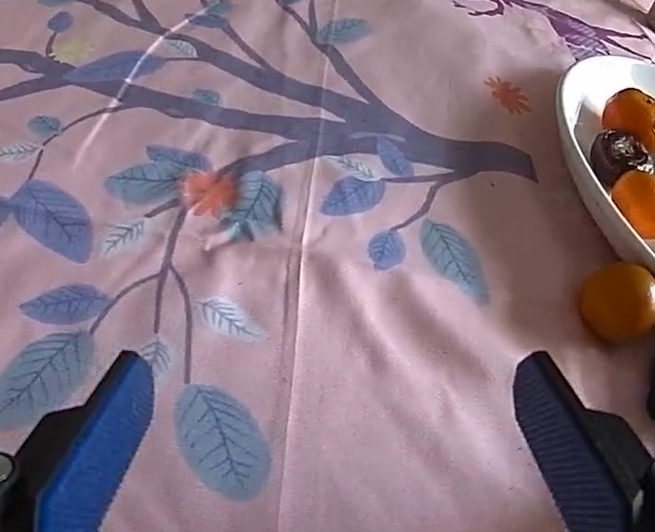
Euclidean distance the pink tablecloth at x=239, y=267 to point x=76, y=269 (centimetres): 6.3
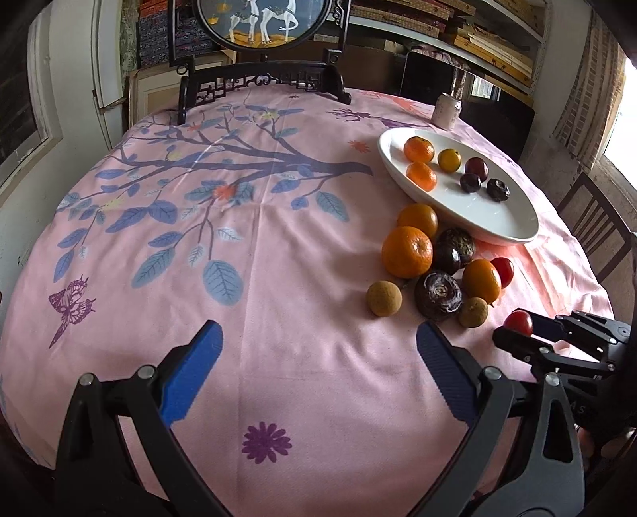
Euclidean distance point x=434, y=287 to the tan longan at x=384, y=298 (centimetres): 4.3
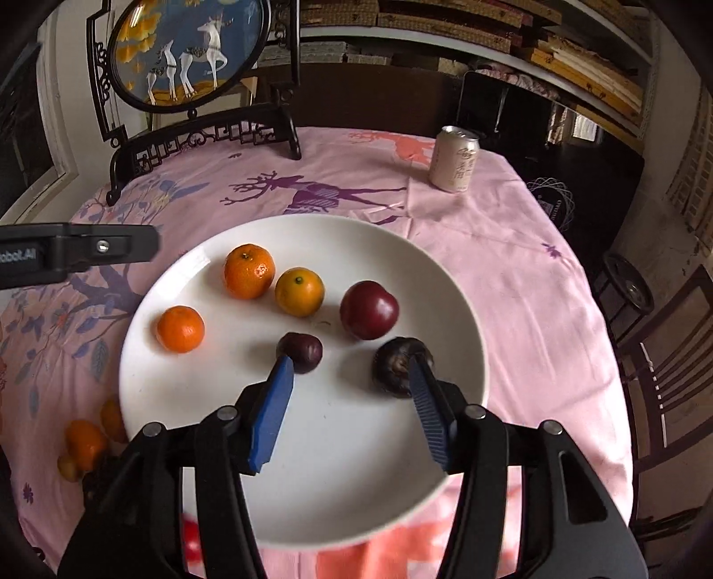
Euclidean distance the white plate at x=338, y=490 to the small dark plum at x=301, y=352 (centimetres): 8.9
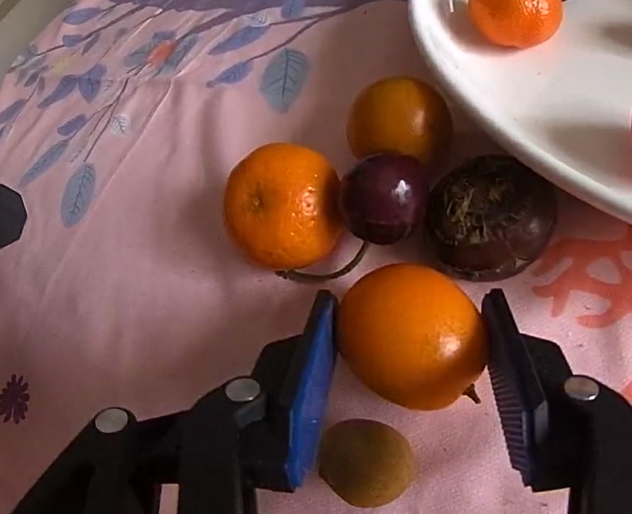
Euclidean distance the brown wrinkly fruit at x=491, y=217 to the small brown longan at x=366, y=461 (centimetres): 7.3
